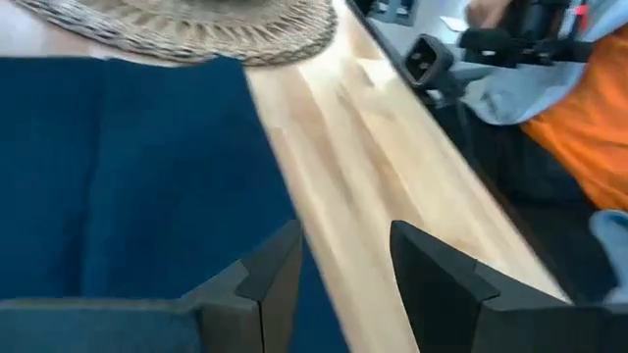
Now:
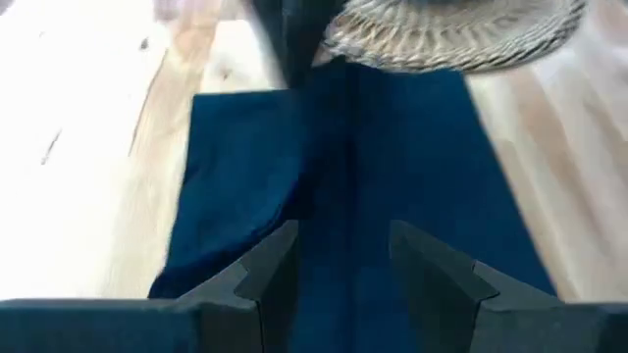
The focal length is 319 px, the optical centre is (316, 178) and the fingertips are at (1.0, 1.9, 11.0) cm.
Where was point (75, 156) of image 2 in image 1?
out of view
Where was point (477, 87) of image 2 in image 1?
[251, 78]
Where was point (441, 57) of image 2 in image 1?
[213, 48]
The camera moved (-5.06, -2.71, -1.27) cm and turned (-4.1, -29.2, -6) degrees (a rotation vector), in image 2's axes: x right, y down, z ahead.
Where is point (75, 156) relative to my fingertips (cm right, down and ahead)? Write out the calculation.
Same point in image 1: out of view, so can't triangulate
Estimated depth ~ 25.7 cm
Right of the camera ~ -19.7 cm
Down from the camera ~ -1.8 cm
Offset = (right, down, depth) - fingertips = (-19.7, -1.8, 25.7) - (1.0, 1.9, 11.0) = (-20.7, -3.7, 14.7) cm
Between the fingers? no
